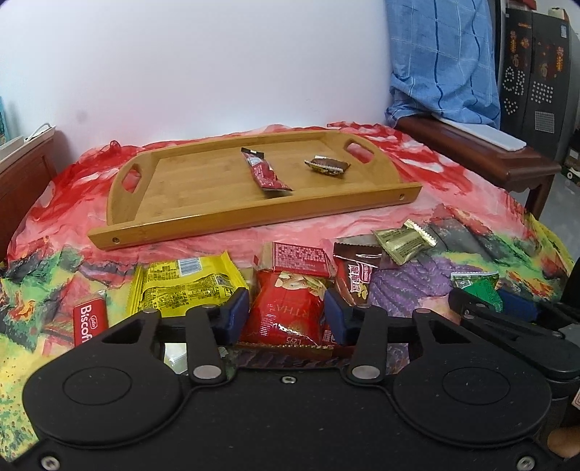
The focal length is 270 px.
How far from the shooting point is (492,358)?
0.053m

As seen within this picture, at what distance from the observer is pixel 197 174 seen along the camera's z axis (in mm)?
367

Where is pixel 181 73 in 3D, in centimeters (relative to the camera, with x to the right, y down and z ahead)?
(-26.1, -37.8, 54.4)

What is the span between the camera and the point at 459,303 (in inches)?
6.83

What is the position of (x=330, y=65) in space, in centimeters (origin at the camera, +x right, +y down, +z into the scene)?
(11.3, -44.4, 63.3)

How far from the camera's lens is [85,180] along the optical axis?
434 millimetres

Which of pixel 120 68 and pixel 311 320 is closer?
pixel 311 320

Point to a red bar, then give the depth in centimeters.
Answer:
(265, 174), 32.5 centimeters

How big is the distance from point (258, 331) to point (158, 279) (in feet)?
0.315

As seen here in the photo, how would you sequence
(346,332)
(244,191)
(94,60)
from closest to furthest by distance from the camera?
(346,332), (244,191), (94,60)

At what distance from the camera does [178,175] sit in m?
0.367

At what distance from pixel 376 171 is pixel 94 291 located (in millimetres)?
359

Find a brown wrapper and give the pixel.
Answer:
(355,275)

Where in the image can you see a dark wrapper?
(328, 167)

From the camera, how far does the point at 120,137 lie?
22.72 inches

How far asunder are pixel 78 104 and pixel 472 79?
1.191 m

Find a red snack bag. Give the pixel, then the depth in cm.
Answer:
[286, 308], 13.7 cm

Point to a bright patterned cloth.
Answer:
(417,203)

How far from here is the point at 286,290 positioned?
147 mm

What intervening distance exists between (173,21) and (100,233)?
21.96 inches

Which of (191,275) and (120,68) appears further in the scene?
(120,68)

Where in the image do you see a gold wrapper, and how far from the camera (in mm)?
(402,241), 231 mm

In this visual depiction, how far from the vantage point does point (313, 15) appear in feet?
1.770
